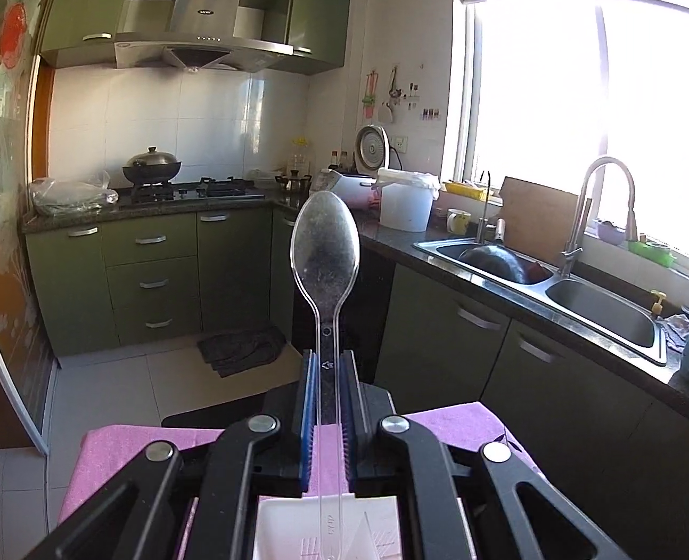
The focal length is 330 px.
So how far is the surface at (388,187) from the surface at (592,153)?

approx. 35 inches

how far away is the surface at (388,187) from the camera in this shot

approx. 47 inches

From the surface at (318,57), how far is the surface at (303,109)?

approx. 20 inches

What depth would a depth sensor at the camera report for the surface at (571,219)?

approx. 38 inches

